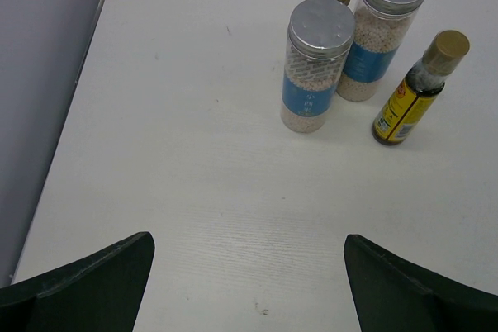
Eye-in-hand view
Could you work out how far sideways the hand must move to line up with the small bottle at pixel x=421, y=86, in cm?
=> right 15.2 centimeters
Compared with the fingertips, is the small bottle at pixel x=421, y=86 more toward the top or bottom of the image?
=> top
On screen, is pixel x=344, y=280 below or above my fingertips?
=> below
